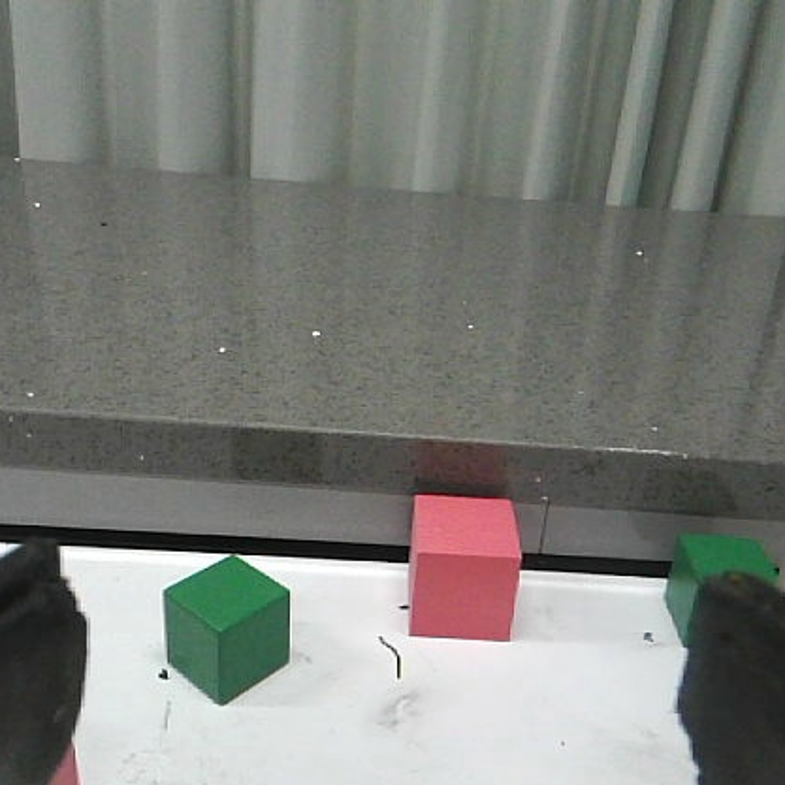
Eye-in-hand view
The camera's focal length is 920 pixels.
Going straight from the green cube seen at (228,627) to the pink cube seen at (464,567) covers 13.3 cm.
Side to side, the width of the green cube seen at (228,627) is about 7.7 cm.
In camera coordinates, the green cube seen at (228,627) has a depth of 46.2 cm.
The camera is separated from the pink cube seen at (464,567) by 51.3 cm.
